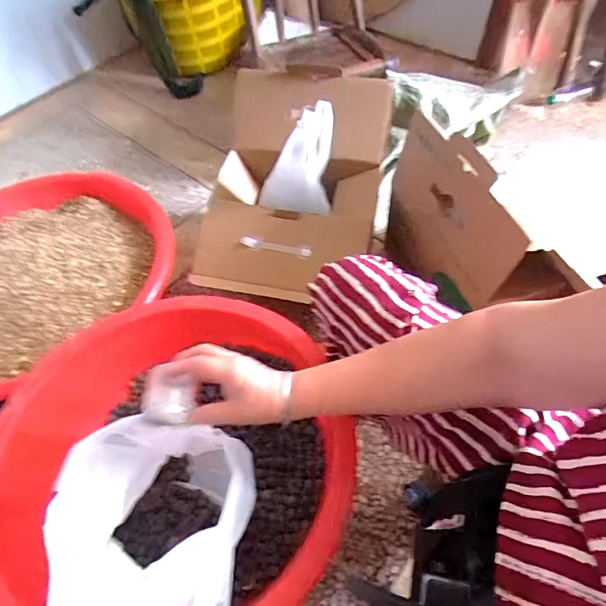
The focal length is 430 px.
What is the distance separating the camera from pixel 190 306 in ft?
2.45

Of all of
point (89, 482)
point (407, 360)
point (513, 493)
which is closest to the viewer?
point (513, 493)

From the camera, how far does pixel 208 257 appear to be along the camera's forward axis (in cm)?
97.2

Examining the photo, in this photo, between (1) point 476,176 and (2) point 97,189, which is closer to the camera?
(1) point 476,176

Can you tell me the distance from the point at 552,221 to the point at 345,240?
99.5 centimetres

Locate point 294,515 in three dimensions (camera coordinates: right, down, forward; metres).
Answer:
(-0.011, 0.294, 0.591)

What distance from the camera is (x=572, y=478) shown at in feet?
0.99

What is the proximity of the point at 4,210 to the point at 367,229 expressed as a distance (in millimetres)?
938

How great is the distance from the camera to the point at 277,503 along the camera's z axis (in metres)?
0.60

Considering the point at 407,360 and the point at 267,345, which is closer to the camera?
the point at 407,360

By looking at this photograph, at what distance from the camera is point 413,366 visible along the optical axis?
40.4cm

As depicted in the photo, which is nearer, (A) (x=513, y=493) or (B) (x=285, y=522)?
(A) (x=513, y=493)

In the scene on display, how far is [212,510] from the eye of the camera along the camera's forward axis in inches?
22.81

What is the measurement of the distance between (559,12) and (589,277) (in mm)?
891

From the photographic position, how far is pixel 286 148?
36.23 inches

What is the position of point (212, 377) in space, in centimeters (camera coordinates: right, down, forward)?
(-9.4, 7.7, 44.4)

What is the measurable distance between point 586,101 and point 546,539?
1585 mm

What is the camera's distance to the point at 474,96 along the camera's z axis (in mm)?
1264

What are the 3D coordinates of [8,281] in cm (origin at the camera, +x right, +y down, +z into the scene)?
(-61.2, -4.4, 88.8)

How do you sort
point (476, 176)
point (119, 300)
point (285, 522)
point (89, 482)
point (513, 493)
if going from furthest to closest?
point (119, 300)
point (476, 176)
point (285, 522)
point (89, 482)
point (513, 493)

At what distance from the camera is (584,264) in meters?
1.63

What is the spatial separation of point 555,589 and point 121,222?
1059 millimetres

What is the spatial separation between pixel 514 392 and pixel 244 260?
0.68 metres
